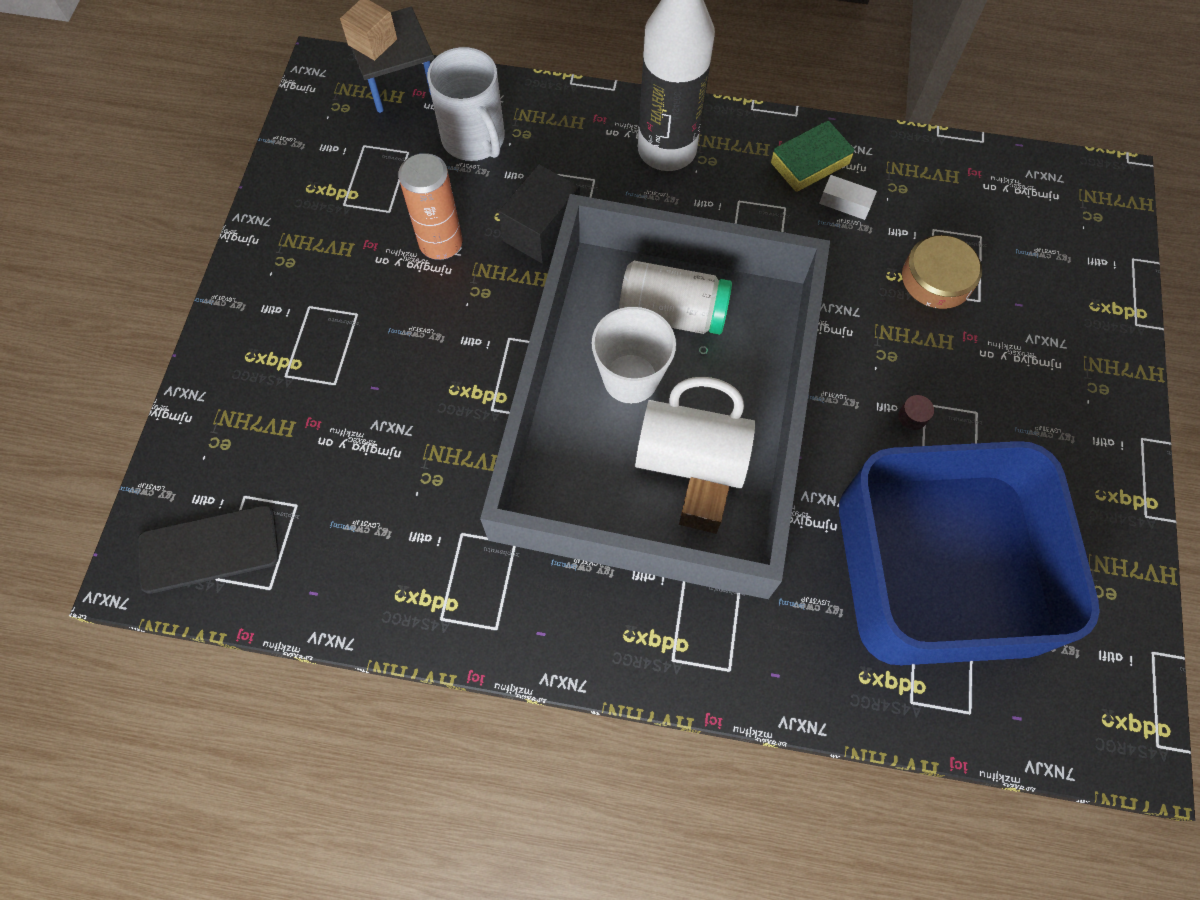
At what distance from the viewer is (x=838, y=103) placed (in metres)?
2.159

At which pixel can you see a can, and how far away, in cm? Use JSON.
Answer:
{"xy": [941, 271], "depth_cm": 107.5}

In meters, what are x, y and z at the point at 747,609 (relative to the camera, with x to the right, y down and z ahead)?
(0.152, 0.165, 0.959)

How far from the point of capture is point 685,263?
1114mm

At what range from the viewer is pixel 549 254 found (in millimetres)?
1119

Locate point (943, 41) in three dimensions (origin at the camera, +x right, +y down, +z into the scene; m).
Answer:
(0.702, -0.834, 1.894)

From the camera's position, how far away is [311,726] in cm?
162.3

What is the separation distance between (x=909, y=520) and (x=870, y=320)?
9.75 inches

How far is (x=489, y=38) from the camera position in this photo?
2228mm

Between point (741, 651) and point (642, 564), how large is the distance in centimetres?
13.4

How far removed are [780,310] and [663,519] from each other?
296 millimetres

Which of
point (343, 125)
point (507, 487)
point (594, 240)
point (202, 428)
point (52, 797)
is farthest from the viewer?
point (52, 797)

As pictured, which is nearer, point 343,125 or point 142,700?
point 343,125

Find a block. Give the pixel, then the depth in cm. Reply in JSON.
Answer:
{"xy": [368, 28], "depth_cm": 110.7}

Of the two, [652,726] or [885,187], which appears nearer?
[885,187]

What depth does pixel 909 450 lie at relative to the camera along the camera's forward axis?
93.1 cm

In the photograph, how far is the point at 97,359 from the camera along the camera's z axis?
74.54 inches

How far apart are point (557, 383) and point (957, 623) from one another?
49.7cm

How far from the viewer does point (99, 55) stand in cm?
220.0
